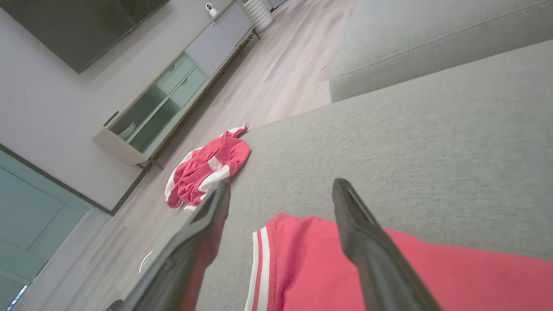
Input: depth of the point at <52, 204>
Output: 255.5cm
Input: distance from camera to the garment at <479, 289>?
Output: 11.9cm
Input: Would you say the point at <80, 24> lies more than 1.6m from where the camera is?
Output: yep
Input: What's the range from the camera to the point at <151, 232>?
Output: 143.7cm
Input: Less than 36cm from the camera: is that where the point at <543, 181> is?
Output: yep
